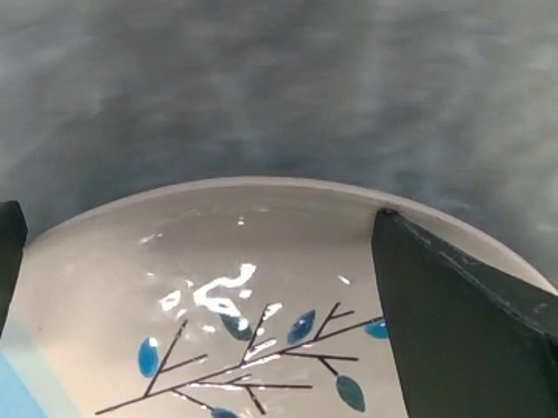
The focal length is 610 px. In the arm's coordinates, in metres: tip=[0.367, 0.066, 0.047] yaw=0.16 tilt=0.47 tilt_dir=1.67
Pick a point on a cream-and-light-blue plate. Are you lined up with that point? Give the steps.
Cream-and-light-blue plate: at (226, 286)
Where the gripper would land: (199, 207)
Offset right in the image ≈ 0.007 m
Offset up in the image ≈ -0.024 m
Image right, in the arm's axes = (cos(yaw), sin(yaw)) = (cos(0.16), sin(0.16)) = (0.987, 0.159)
Image up, in the arm's axes = (-sin(yaw), cos(yaw)) = (-0.159, 0.987)
Move = offset right × image right + offset up × image up = 0.007 × (0.987, 0.159) + (-0.024) × (-0.159, 0.987) = (0.011, -0.023) m
New position = tip + move = (0.367, 0.066) + (0.011, -0.023) = (0.378, 0.043) m
Distance to move = √(0.011² + (-0.023)²) = 0.025 m
Lined up (within 0.02 m)? 0.025 ≥ 0.02, so no
